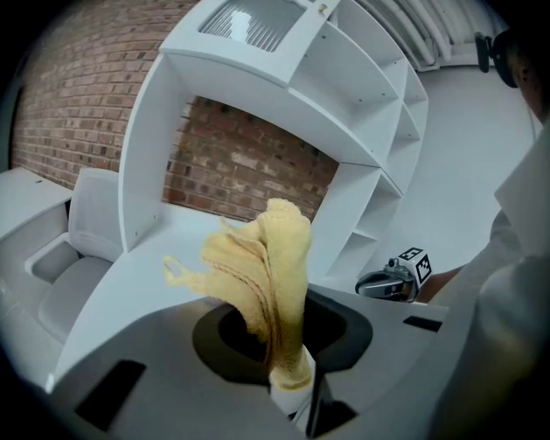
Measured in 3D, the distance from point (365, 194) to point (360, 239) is 315 mm.
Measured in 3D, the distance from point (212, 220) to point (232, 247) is 502 mm.
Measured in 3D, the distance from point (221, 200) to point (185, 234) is 218 mm.
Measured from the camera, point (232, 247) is 83 mm away.
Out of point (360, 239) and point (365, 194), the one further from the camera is point (360, 239).
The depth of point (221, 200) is 582 mm.
